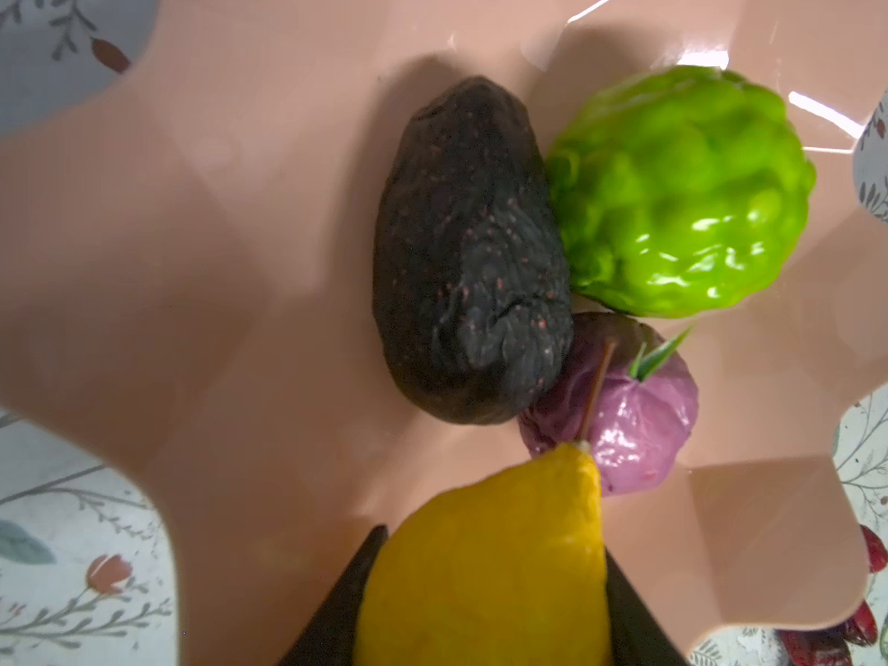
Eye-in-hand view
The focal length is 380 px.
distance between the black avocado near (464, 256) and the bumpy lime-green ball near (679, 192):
5.7 centimeters
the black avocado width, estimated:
5.1 centimeters
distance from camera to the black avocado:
8.8 centimeters
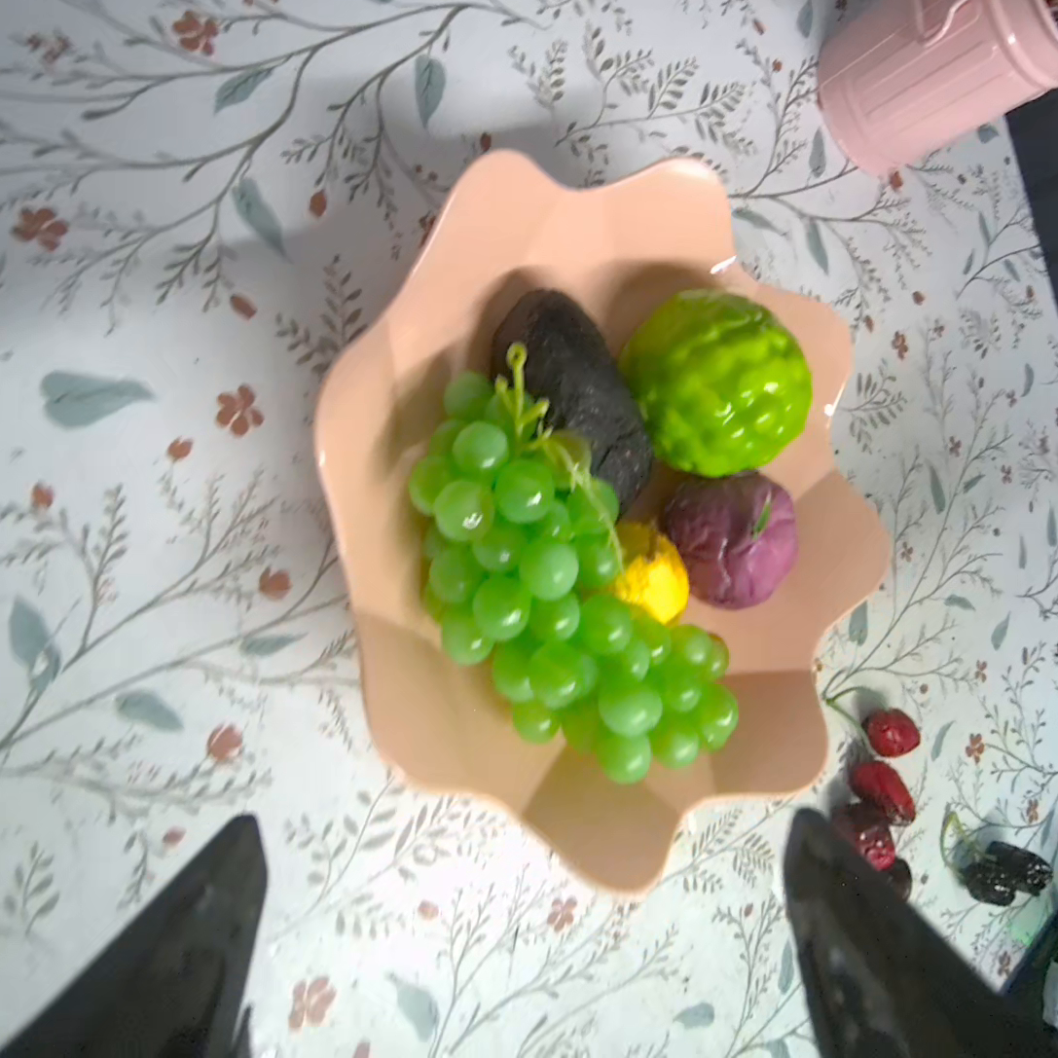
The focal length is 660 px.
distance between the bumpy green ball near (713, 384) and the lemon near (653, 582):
7.2 centimeters
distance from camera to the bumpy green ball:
24.2 centimeters
